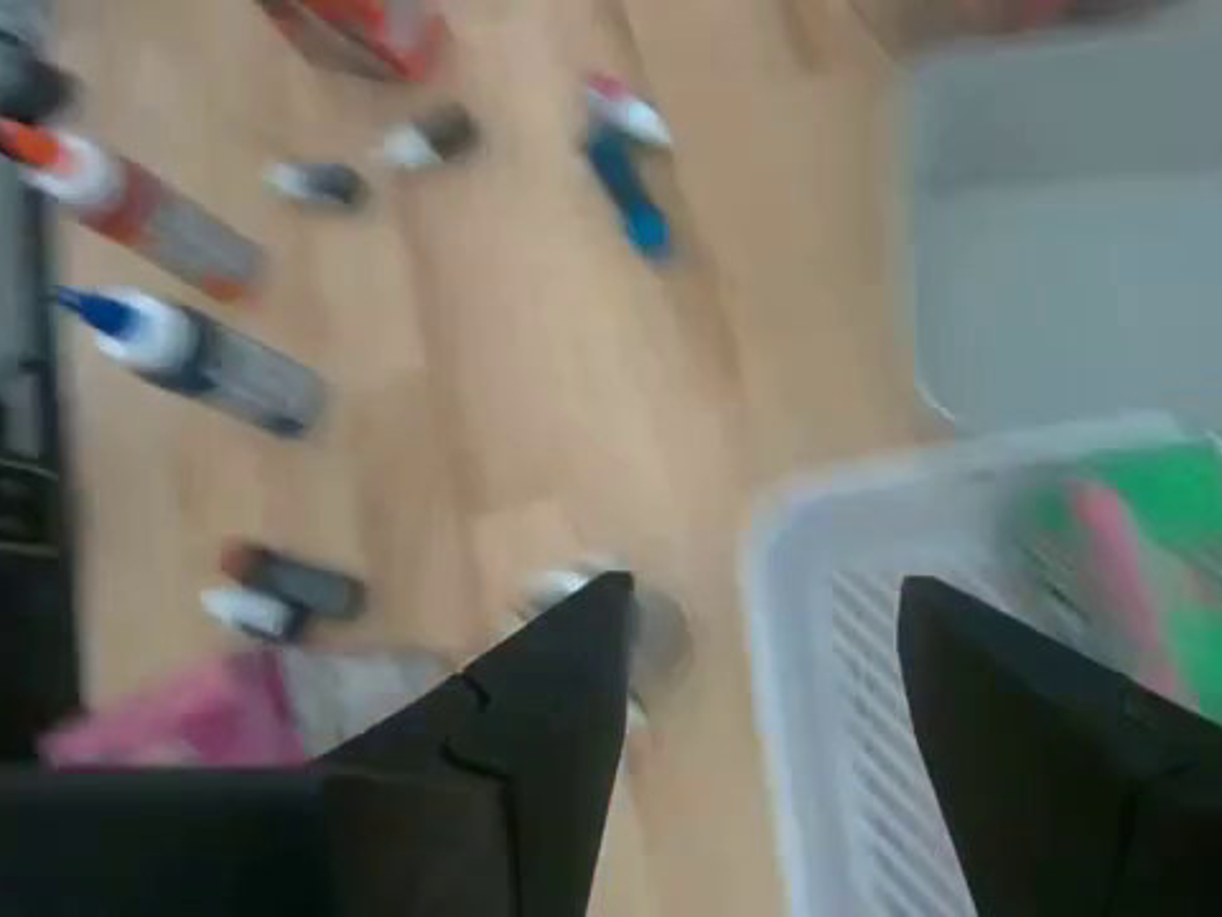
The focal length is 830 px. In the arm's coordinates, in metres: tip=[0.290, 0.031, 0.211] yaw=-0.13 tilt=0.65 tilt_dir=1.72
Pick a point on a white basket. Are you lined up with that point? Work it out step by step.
White basket: at (877, 523)
Spot straight below the gripper: (848, 655)
Gap right in the image ≈ 0.013 m
Gap up in the image ≈ 0.042 m
Image right, in the arm's axes = (cos(yaw), sin(yaw)) = (cos(-0.13), sin(-0.13)) = (0.992, -0.130)
Image up, in the arm's axes = (-sin(yaw), cos(yaw)) = (0.130, 0.992)
Move = gap right × image right + gap up × image up = 0.013 × (0.992, -0.130) + 0.042 × (0.130, 0.992) = (0.018, 0.040) m
Target = tip + move = (0.290, 0.031) + (0.018, 0.040) = (0.308, 0.071) m
Length of the move = √(0.018² + 0.040²) = 0.044 m
Lined up (within 0.02 m)? 0.044 ≥ 0.02, so no
